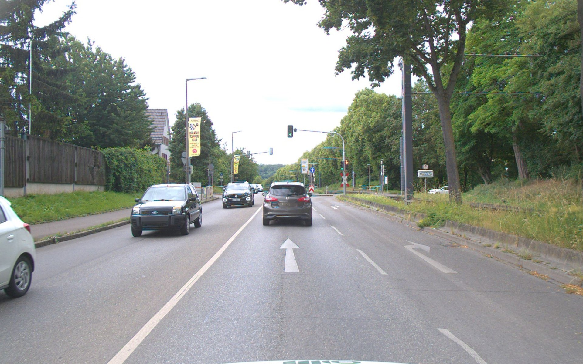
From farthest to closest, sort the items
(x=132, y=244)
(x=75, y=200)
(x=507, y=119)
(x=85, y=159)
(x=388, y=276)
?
(x=507, y=119), (x=85, y=159), (x=75, y=200), (x=132, y=244), (x=388, y=276)

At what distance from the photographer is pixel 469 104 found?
42602mm

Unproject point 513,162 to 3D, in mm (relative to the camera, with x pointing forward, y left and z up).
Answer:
(48052, -21337, 1545)

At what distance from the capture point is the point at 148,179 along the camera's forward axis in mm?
38302

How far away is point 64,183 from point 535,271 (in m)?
23.6

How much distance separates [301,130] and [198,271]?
3596cm

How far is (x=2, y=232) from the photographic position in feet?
21.3

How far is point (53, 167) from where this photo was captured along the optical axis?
24.2 meters

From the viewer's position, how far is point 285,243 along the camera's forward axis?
40.1 feet

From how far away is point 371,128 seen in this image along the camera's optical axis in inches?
2749

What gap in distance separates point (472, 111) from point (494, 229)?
35.7 meters

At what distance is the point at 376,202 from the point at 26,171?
691 inches

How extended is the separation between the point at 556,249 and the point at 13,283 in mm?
9043

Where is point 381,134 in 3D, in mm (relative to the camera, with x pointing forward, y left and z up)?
(69358, -12010, 5959)

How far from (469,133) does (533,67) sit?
45.4ft

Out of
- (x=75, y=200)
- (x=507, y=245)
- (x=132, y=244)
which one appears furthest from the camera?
(x=75, y=200)

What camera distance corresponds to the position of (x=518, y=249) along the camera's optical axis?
1007 cm

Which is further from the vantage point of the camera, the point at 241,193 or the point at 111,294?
the point at 241,193

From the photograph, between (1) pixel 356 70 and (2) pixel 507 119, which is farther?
(2) pixel 507 119

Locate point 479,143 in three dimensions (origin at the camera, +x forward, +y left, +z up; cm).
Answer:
(4611, -1719, 315)

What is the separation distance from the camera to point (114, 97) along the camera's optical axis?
124 feet

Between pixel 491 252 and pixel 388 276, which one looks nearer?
pixel 388 276

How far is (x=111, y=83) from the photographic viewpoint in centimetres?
3785
